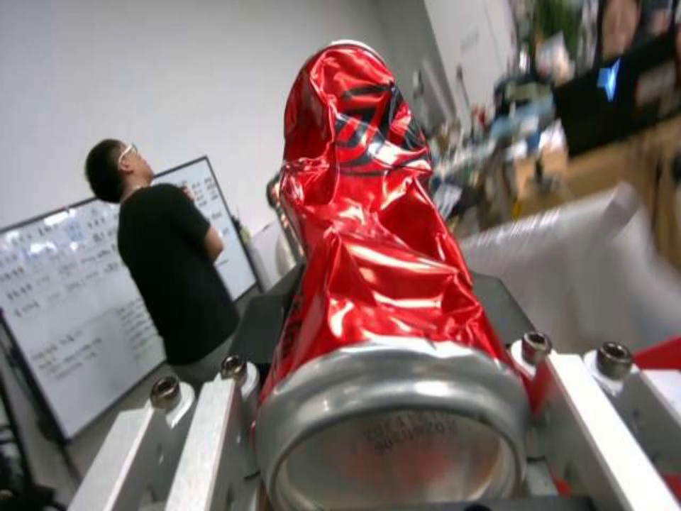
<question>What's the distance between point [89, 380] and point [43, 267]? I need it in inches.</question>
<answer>20.5 in</answer>
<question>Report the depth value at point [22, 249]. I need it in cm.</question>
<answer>182.7 cm</answer>
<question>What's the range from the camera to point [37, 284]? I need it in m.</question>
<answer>1.844 m</answer>
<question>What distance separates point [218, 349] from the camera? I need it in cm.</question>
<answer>150.9 cm</answer>
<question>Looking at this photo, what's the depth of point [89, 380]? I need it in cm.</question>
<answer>193.1 cm</answer>
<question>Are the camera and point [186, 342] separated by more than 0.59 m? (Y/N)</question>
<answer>Y</answer>
